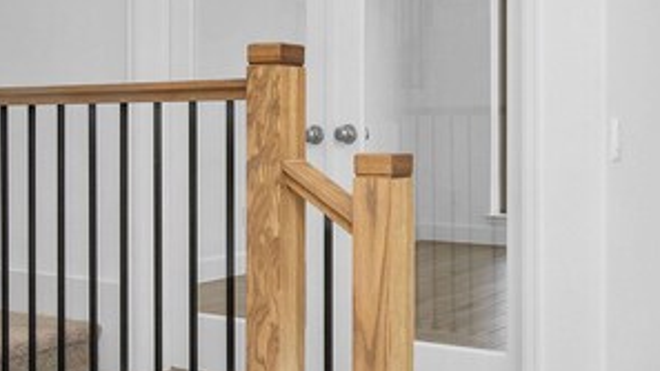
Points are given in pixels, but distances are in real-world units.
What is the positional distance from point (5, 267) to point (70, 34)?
149cm

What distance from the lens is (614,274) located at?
2.43 m

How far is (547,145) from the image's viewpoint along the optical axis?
2.45m

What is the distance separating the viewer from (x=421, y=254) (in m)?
2.92

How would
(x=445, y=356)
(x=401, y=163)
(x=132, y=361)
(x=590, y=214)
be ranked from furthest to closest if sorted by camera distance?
(x=132, y=361) > (x=445, y=356) > (x=590, y=214) > (x=401, y=163)

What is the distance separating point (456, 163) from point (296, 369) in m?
1.09

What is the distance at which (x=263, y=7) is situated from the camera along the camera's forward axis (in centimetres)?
325

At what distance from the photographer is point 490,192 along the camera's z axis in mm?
2762

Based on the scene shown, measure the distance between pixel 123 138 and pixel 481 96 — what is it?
110 cm

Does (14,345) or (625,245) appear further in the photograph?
(14,345)

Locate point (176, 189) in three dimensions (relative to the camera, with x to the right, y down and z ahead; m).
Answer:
(-0.52, 0.01, 3.48)

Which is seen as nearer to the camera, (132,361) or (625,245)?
(625,245)

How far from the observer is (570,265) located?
7.96ft

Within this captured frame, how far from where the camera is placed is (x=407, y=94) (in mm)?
2930

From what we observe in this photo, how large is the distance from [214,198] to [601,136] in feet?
4.99

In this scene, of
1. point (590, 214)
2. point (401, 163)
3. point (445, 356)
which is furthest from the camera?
point (445, 356)

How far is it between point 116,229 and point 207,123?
50 cm

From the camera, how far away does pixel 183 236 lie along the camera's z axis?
3.48 metres

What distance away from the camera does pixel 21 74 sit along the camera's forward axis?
3819mm

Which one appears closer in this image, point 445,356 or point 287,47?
point 287,47

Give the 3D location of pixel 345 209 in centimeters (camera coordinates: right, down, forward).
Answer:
(3, 4, 180)

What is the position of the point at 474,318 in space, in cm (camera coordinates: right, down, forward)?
(41, 38, 278)

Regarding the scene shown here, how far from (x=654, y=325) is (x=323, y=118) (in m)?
1.15
